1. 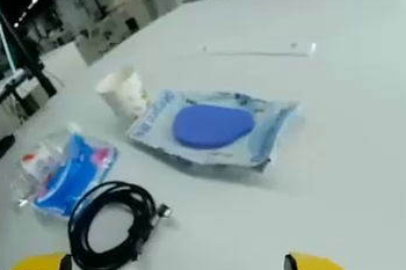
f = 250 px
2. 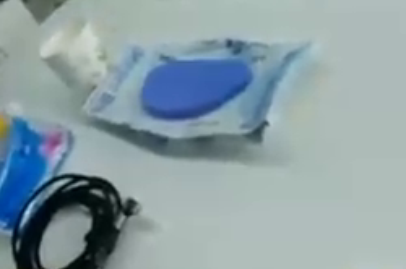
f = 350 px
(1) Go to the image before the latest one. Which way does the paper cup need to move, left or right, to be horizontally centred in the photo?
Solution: right
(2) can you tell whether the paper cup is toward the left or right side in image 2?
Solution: left
